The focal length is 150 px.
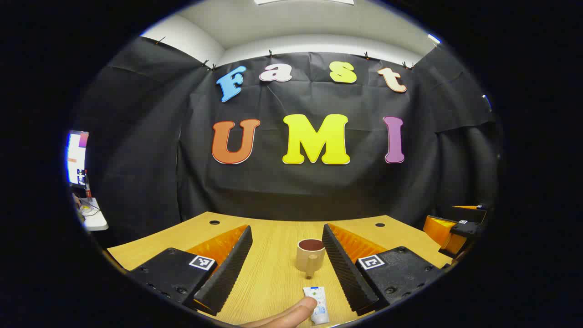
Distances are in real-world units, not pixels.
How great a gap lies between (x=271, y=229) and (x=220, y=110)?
0.811 meters

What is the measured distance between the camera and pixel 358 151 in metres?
0.684

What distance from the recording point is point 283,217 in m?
0.691

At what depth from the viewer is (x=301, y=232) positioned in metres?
0.546

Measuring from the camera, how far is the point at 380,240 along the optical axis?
391 millimetres

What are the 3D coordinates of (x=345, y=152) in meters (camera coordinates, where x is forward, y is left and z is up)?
(0.690, -0.285, 0.083)

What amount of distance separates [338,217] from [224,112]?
0.932 meters

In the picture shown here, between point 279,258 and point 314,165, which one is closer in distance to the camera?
point 279,258

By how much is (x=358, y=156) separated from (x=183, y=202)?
102.2 cm

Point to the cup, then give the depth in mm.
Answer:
(310, 256), 260 mm

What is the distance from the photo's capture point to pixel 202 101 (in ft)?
2.410

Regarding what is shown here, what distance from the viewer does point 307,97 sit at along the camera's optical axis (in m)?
0.727

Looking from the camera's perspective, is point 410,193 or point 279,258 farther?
point 410,193

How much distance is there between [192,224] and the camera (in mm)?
495

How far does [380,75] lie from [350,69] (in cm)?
22.5

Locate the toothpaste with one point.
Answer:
(321, 305)

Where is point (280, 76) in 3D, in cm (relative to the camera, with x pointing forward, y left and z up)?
(75.9, 5.3, 65.4)

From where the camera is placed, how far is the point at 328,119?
0.703m
